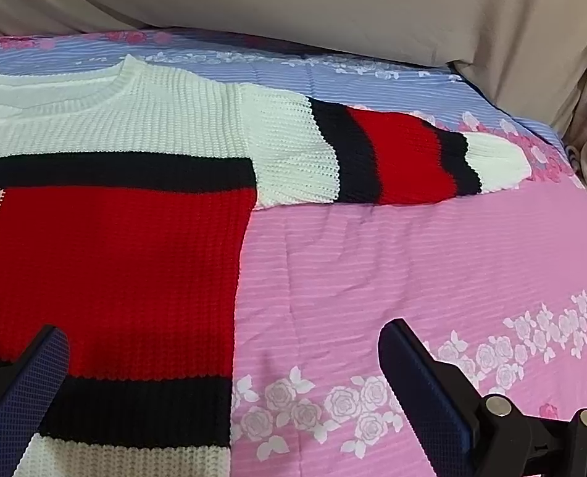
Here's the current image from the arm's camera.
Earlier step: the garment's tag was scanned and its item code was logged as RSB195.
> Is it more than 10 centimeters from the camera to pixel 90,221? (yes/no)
Yes
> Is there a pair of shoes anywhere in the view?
No, there are no shoes.
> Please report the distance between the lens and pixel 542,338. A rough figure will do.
32 centimeters
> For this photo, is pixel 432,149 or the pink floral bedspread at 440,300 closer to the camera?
The pink floral bedspread at 440,300
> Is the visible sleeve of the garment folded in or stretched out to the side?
Stretched out to the side.
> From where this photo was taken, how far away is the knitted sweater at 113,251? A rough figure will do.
27 centimeters
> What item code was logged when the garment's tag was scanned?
The item code logged was RSB195.
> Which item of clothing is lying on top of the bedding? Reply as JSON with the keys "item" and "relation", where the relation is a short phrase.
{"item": "knitted sweater", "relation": "on top of the bedding"}
